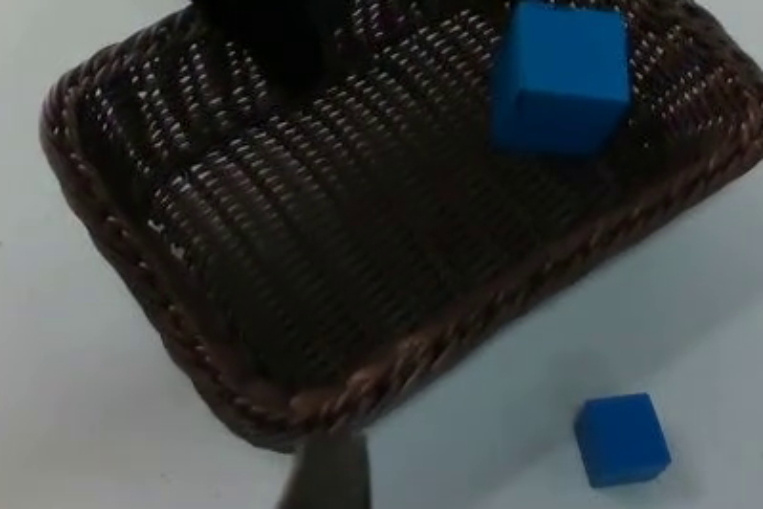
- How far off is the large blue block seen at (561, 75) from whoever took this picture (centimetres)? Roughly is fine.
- 53 centimetres
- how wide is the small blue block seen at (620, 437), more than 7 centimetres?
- No
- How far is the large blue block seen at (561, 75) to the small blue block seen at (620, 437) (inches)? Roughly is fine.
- 6 inches
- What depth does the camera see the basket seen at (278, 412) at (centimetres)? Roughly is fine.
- 44 centimetres
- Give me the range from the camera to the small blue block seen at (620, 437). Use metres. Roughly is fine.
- 0.48 metres
